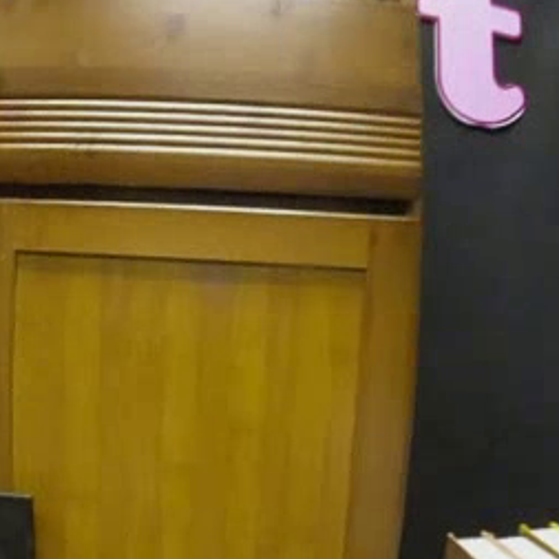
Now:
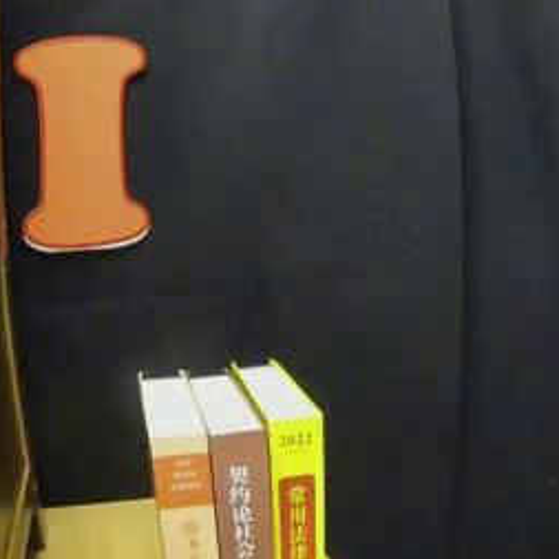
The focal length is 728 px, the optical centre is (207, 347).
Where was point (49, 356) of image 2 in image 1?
hidden
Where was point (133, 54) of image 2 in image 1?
hidden
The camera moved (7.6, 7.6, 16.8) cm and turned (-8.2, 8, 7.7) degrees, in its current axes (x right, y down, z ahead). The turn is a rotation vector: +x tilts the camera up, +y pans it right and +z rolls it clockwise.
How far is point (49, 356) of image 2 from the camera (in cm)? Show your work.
Same point in image 1: hidden, so can't triangulate
Depth ≈ 77.2 cm
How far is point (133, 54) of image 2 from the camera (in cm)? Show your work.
Same point in image 1: hidden, so can't triangulate
Depth ≈ 73.9 cm
